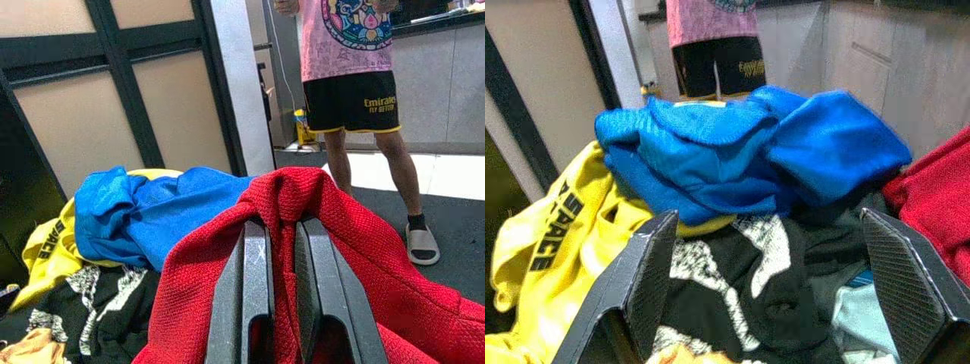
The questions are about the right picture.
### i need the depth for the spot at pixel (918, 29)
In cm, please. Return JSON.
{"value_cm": 90.9}

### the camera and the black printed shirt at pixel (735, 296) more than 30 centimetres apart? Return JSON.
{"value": false}

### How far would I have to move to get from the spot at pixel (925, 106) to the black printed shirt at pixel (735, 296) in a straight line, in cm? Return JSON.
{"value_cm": 95.3}

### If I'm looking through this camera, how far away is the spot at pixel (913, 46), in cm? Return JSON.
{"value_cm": 94.6}

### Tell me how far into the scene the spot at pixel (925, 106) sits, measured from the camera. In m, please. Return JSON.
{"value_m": 0.916}

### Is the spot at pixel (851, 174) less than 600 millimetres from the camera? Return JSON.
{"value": true}

